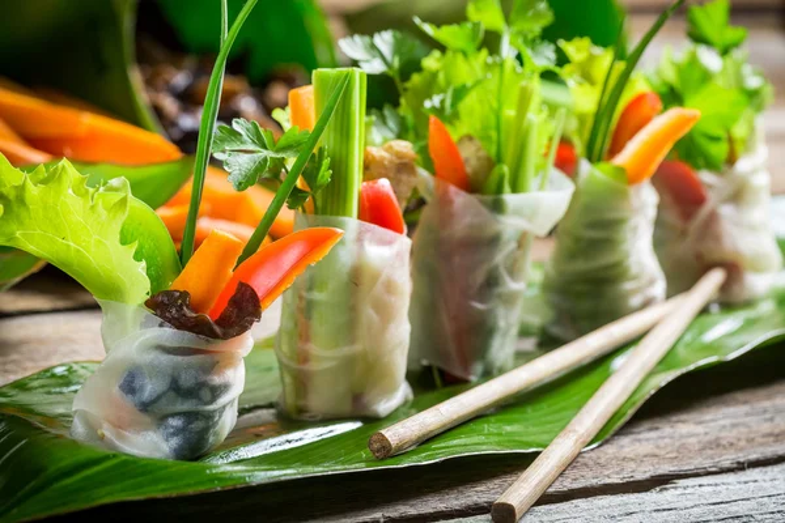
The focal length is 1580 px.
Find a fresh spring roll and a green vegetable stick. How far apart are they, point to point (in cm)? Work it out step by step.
Fresh spring roll: pixel (475, 272), depth ≈ 53.3 cm
Green vegetable stick: pixel (343, 140), depth ≈ 47.3 cm
Offset in the image plane ≈ 5.9 cm
Depth offset = 53.3 - 47.3 = 6.0 cm
Total distance = sqrt(offset in the image plane^2 + depth offset^2) = sqrt(5.9^2 + 6.0^2) = 8.4 cm
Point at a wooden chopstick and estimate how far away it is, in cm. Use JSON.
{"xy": [514, 381], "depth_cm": 50.5}
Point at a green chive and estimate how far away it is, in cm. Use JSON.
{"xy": [296, 170], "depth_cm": 44.5}
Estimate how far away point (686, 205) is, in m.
0.631
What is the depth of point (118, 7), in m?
0.721
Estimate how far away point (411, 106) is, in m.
0.542
